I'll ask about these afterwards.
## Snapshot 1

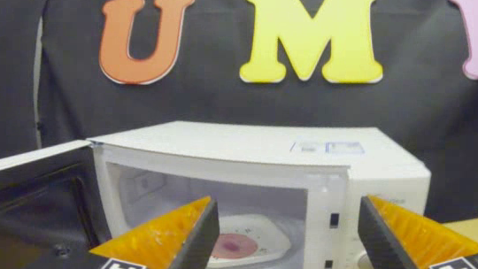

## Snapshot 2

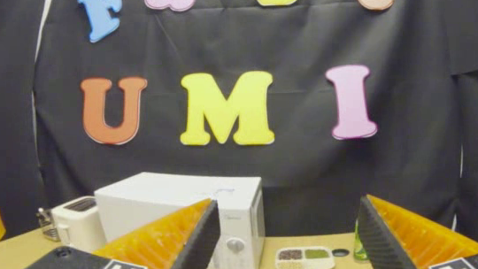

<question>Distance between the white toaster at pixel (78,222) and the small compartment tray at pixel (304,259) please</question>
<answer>645 millimeters</answer>
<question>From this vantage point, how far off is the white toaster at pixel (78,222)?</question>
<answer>672 millimeters</answer>
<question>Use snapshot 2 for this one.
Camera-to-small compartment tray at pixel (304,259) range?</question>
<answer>744 millimeters</answer>
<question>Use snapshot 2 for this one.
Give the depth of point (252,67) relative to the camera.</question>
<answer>1037 millimeters</answer>
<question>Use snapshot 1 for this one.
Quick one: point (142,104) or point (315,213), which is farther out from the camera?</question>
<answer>point (142,104)</answer>
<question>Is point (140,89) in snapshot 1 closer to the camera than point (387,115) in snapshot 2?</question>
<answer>yes</answer>
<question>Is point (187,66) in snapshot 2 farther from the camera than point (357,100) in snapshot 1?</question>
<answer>yes</answer>
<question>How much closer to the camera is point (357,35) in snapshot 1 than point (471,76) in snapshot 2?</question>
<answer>165 millimeters</answer>
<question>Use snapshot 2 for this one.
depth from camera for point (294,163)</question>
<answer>1000 millimeters</answer>
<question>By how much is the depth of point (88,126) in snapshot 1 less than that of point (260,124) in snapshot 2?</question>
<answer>291 millimeters</answer>
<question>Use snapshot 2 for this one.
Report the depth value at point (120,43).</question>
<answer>1084 millimeters</answer>
